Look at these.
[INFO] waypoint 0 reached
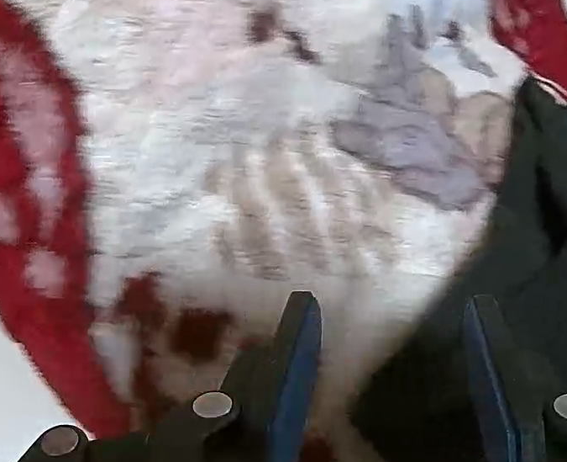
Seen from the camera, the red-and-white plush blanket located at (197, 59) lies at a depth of 187mm.
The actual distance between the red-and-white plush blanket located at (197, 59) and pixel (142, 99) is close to 27mm.
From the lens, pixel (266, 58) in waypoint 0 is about 205mm away.
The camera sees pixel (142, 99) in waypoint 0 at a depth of 178mm.
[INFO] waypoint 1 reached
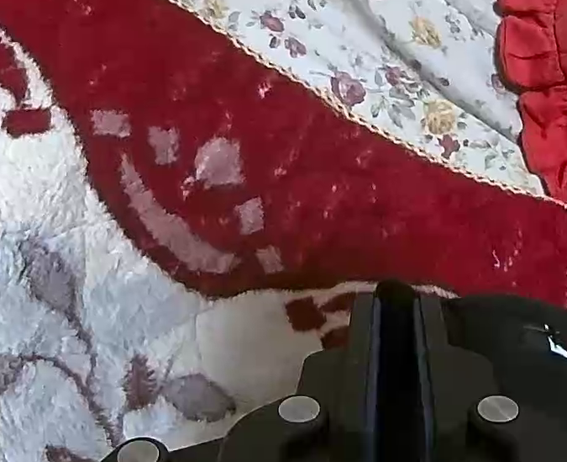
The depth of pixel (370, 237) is 273mm.
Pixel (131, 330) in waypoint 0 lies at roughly 183mm from the camera.
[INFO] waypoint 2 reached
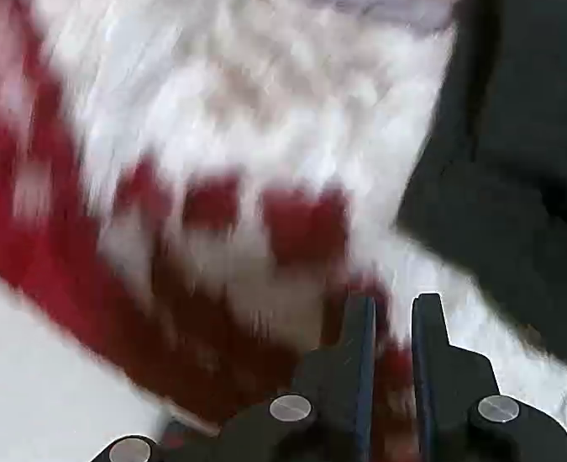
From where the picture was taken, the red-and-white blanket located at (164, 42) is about 172mm away.
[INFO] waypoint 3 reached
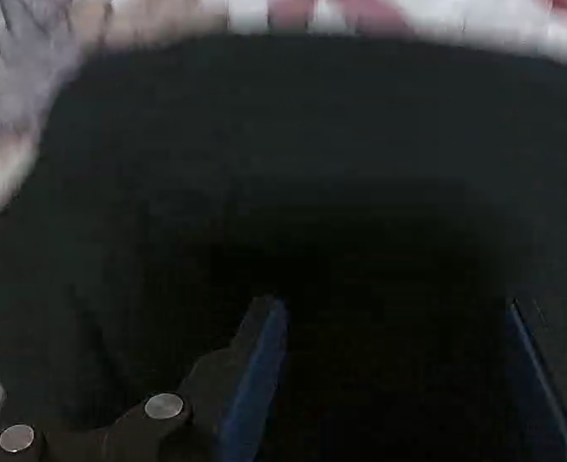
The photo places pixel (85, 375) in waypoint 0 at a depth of 186mm.
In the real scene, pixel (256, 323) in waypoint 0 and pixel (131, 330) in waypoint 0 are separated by 46mm, point to point.
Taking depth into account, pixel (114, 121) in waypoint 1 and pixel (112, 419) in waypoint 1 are 128mm apart.
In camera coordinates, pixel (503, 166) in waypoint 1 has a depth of 321mm.
